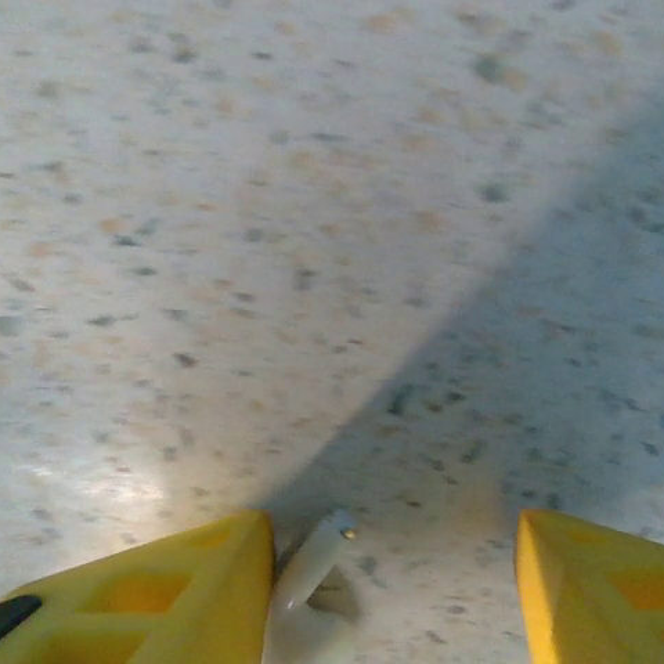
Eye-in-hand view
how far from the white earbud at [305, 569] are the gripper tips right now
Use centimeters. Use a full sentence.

The white earbud at [305, 569] lies roughly 1.7 cm from the fingertips.

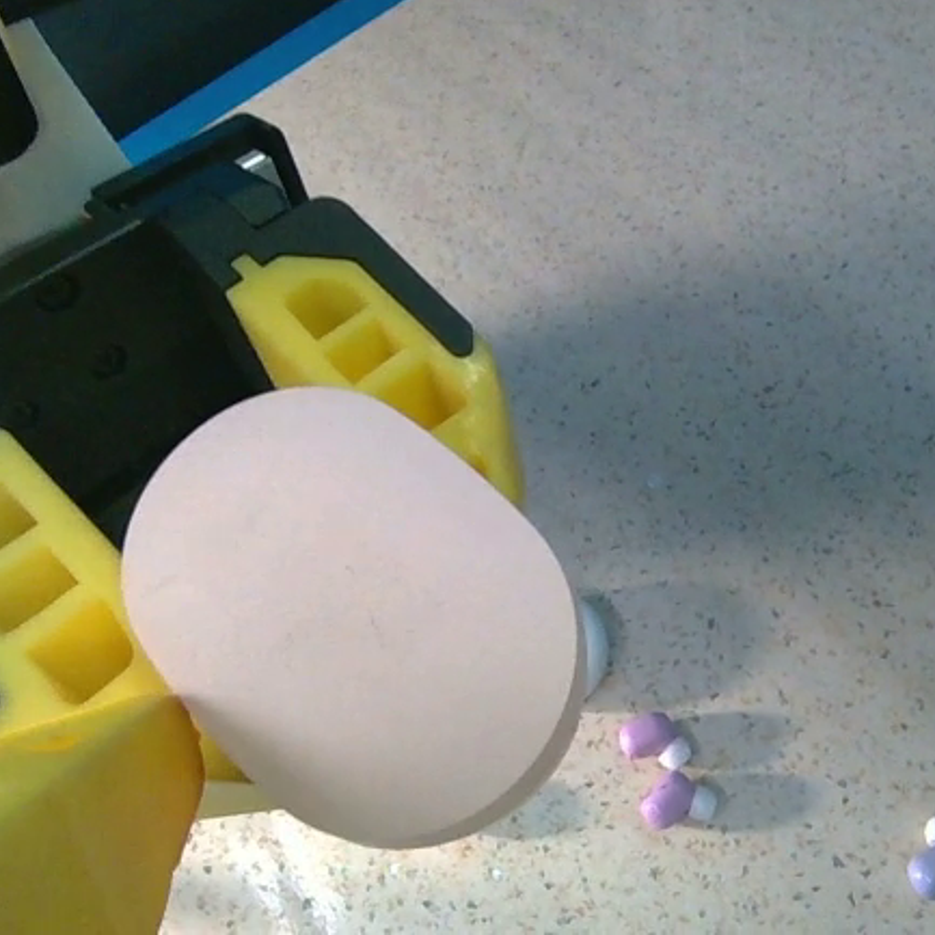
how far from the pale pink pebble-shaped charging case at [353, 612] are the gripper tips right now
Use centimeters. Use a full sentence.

The pale pink pebble-shaped charging case at [353, 612] lies roughly 3.0 cm from the fingertips.

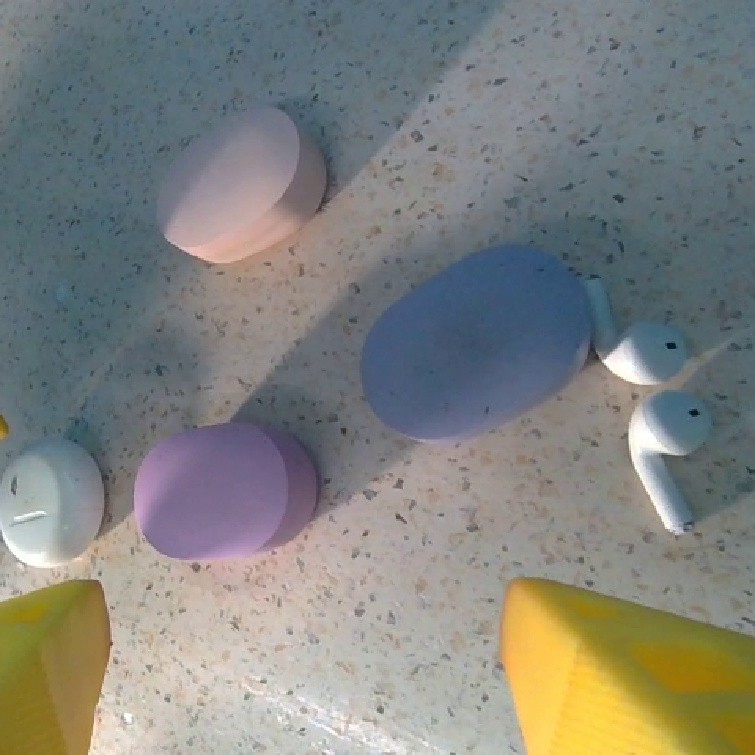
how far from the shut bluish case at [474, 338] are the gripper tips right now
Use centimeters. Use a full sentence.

The shut bluish case at [474, 338] lies roughly 8.4 cm from the fingertips.

